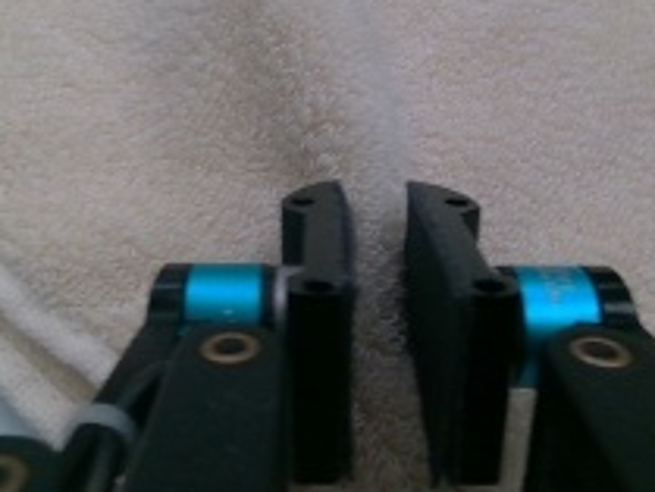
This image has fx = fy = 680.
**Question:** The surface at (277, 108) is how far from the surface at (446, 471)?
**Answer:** approx 76 millimeters

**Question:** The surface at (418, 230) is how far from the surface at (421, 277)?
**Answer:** approx 7 millimeters

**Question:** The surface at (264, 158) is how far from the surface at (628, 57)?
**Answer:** approx 92 millimeters

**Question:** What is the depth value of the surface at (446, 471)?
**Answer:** It's about 83 millimeters away.

